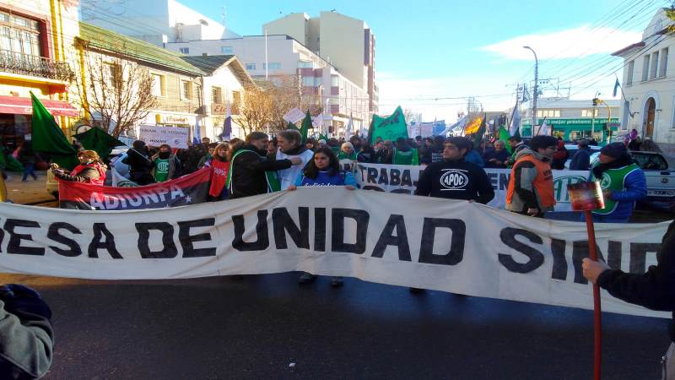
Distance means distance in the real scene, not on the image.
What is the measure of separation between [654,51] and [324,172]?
3664 cm

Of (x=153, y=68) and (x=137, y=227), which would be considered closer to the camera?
(x=137, y=227)

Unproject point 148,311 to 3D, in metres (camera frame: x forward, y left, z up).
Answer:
(4.22, 1.91, -1.22)

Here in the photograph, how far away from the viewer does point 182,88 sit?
33000 mm

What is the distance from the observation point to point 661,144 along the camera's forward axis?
2720 centimetres

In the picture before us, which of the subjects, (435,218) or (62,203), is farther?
(62,203)

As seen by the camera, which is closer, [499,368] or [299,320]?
[499,368]

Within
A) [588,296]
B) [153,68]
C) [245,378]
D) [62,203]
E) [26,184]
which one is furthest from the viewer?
[153,68]

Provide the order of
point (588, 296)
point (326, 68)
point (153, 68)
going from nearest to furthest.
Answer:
point (588, 296) < point (153, 68) < point (326, 68)

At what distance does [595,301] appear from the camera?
203 cm

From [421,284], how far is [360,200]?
102cm

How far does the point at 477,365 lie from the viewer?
3242mm

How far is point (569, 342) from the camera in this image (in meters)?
3.60

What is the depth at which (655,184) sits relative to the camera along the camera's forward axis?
10000 millimetres

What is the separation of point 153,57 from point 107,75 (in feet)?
27.5

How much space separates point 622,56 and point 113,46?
4047 centimetres

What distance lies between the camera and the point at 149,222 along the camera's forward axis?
14.4 feet

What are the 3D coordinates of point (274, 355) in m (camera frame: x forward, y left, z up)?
(3.40, 0.51, -1.34)

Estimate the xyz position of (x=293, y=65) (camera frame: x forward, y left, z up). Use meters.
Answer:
(68.50, 7.27, 20.42)

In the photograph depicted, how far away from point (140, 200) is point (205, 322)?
3.80 meters

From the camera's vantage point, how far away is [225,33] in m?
75.7

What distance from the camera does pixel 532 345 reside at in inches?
139

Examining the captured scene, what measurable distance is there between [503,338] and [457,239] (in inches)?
36.9
